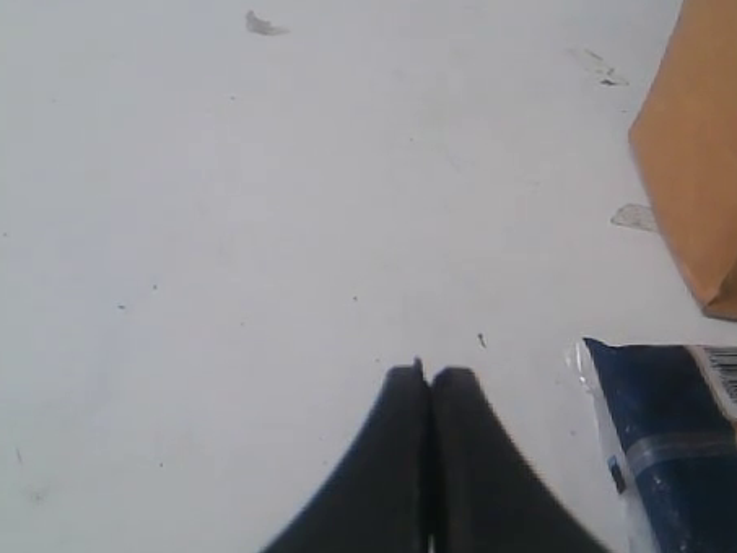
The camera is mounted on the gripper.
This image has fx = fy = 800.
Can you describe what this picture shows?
A dark gripper reaches over a scuffed white surface, with a dark blue packet and a brown paper or cardboard item partly visible on the right.
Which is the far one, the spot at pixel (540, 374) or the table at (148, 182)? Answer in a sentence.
Ranking the spot at pixel (540, 374) and the table at (148, 182) by depth, the farther comes out as the table at (148, 182).
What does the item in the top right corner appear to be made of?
Brown paper or cardboard
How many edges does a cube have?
Twelve
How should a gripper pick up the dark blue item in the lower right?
Gently by its sides, without crushing it
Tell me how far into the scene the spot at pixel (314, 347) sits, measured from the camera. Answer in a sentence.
In camera coordinates, the spot at pixel (314, 347) has a depth of 323 mm.
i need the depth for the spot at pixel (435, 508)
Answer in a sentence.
The estimated depth of the spot at pixel (435, 508) from the camera is 96 mm.
